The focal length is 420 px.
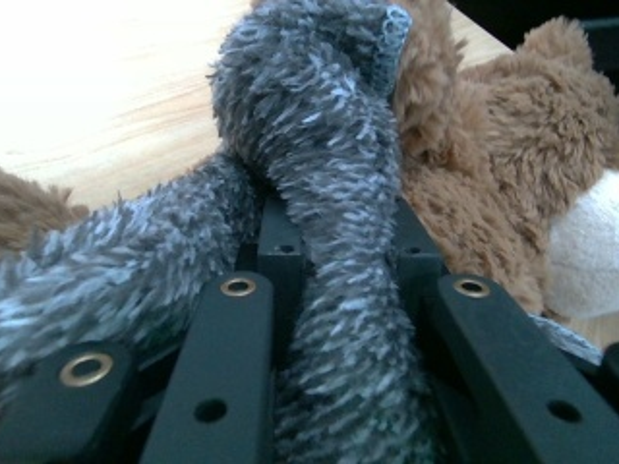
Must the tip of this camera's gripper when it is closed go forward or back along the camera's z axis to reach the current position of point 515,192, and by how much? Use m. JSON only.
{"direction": "forward", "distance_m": 0.053}

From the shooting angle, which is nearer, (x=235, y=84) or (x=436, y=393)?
(x=436, y=393)

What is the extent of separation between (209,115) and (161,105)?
2.9cm

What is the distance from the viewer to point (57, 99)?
233mm

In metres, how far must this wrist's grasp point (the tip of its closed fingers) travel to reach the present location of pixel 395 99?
0.04

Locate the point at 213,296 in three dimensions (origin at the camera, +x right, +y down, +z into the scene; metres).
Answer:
(-0.017, 0.011, 0.073)

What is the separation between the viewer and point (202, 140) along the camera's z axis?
0.25m

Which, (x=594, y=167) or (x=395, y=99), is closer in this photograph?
(x=395, y=99)

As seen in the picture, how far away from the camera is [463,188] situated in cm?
14.3

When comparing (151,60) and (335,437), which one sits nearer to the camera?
(335,437)

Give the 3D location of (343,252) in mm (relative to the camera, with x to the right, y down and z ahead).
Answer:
(7, 4, 83)

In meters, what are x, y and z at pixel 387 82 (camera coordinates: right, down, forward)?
(0.019, -0.037, 0.103)

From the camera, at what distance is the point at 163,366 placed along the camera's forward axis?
0.07 metres

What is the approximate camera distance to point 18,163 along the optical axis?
0.20 meters

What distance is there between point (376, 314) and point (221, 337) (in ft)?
0.09

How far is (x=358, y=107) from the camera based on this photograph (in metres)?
0.10

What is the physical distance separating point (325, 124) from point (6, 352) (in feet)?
0.25

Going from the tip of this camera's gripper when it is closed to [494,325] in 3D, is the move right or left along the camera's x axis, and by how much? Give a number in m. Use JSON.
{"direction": "right", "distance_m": 0.025}

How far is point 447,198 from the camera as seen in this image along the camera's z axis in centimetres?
13.6

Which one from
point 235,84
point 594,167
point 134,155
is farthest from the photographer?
point 134,155

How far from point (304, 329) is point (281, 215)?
28 mm

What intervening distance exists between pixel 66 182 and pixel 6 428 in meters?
0.18

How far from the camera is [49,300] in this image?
0.07 m

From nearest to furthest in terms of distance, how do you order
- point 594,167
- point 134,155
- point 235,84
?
point 235,84 → point 594,167 → point 134,155

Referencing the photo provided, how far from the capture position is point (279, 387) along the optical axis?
76 mm

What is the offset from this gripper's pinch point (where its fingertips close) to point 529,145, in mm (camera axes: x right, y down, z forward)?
(83, -30, 58)

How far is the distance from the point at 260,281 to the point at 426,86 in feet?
0.24
